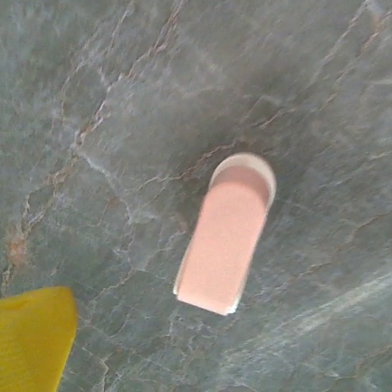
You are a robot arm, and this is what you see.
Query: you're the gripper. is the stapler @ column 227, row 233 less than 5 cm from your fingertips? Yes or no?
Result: Yes
